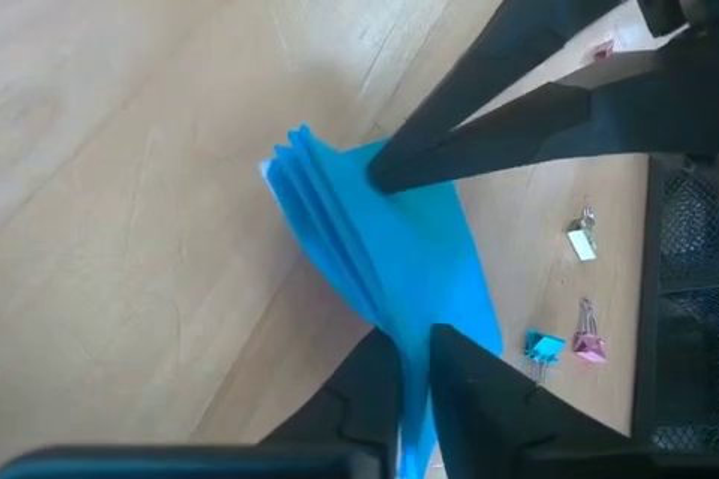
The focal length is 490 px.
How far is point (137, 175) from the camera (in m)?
0.09
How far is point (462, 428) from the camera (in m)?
0.08
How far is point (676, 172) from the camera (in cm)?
25.8
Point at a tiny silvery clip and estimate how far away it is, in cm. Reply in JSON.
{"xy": [578, 231], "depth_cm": 20.0}
